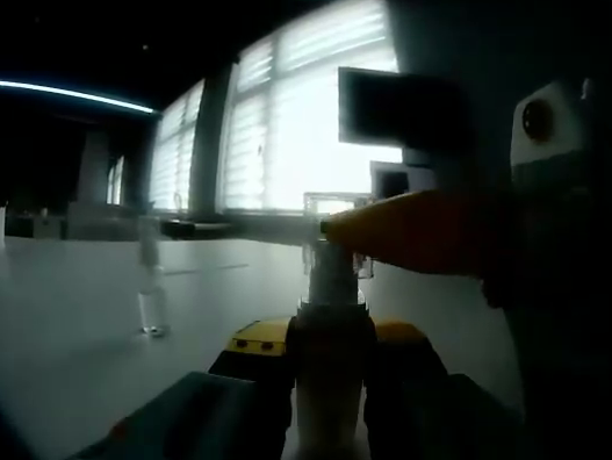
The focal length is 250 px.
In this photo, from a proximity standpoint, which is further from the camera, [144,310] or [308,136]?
[308,136]

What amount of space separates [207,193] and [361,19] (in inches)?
84.00

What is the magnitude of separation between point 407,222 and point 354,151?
1476 mm

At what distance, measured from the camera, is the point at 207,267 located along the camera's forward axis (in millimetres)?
569

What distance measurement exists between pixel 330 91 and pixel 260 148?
0.733 m

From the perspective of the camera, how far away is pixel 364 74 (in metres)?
0.900

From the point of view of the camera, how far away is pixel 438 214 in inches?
2.56

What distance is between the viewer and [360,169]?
4.645ft

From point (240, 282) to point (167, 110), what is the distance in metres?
4.037

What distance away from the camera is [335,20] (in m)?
1.502

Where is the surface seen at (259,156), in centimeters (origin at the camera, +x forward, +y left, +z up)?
(193.2, 38.4, 59.7)

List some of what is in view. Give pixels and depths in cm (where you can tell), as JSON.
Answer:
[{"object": "pump bottle", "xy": [331, 408], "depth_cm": 8.9}, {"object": "small clear bottle", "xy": [151, 280]}]

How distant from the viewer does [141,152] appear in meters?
3.802

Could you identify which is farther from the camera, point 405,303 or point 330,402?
point 405,303

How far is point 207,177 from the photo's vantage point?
2.335 m

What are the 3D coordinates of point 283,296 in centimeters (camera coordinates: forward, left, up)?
(38.6, 3.6, -10.7)

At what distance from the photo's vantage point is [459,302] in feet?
1.014
